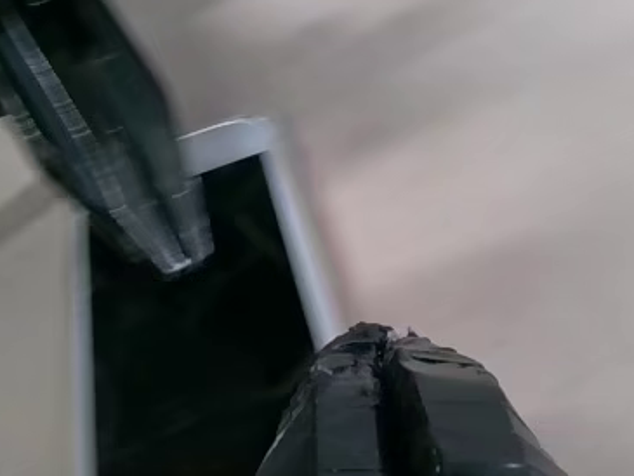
What is the depth value of pixel 289,162? Answer: 171mm
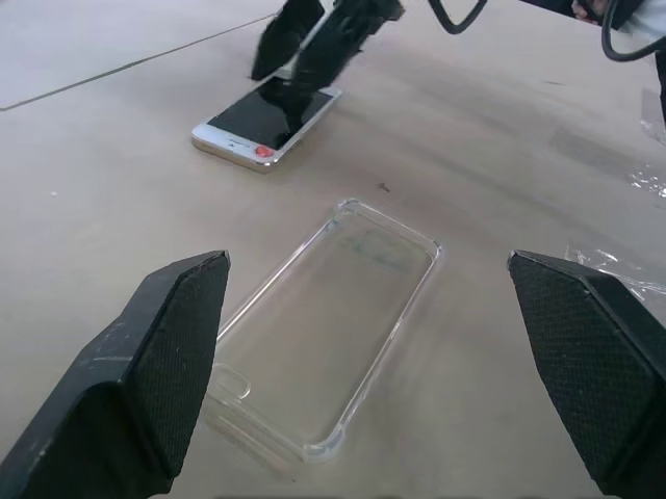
What is the depth value of pixel 186,260? Answer: 88mm
